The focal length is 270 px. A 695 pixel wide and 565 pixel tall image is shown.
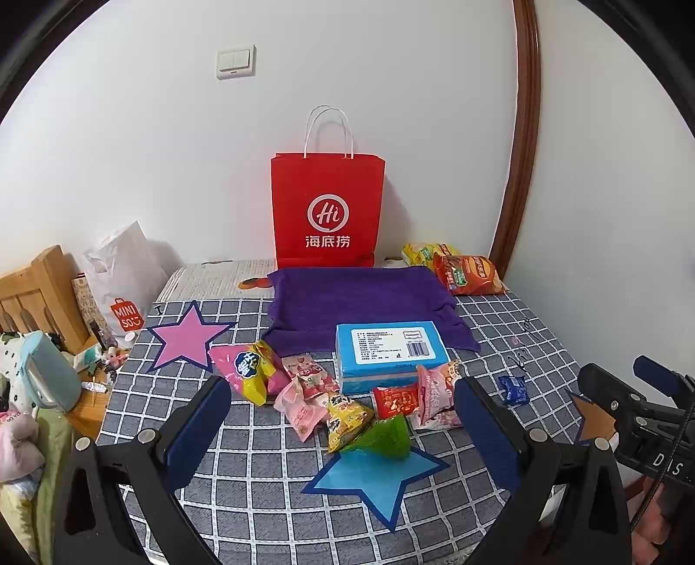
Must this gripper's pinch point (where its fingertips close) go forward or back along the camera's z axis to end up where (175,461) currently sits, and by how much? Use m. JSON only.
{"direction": "back", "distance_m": 0.073}

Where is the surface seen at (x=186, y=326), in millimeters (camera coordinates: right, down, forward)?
(-299, 46, 447)

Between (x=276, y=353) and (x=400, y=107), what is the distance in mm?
614

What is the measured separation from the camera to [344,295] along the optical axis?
0.56 metres

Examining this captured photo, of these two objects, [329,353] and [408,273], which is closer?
[329,353]

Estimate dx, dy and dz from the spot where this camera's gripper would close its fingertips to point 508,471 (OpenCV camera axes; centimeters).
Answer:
(5.0, 1.6, -7.4)

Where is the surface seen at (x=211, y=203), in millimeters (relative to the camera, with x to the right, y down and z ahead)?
(-324, -243, 571)

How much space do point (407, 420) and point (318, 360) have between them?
0.17 meters

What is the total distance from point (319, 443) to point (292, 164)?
46.8 centimetres

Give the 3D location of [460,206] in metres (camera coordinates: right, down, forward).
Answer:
(0.347, -0.283, 0.698)

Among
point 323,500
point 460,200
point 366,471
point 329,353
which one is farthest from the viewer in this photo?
point 460,200

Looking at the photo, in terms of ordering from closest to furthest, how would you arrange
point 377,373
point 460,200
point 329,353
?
1. point 377,373
2. point 329,353
3. point 460,200

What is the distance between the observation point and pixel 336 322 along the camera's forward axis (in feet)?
1.60

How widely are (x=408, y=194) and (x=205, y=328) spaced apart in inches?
22.93

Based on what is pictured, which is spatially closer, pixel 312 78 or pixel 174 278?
pixel 312 78

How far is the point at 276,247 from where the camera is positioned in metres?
0.56

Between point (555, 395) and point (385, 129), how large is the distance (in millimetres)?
678

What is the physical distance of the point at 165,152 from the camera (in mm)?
463

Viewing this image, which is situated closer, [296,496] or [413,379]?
[296,496]

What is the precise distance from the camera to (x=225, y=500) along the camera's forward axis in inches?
8.50

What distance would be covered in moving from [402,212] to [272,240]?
1.158 feet

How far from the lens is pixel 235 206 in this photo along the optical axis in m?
0.59

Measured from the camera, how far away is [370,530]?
207 mm

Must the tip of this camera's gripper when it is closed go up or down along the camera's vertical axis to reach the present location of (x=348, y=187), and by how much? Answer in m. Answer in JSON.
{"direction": "up", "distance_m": 0.264}

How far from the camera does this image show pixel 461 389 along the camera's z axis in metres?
0.10

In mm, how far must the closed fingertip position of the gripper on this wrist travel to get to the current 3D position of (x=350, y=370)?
216

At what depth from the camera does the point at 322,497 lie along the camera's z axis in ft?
0.78
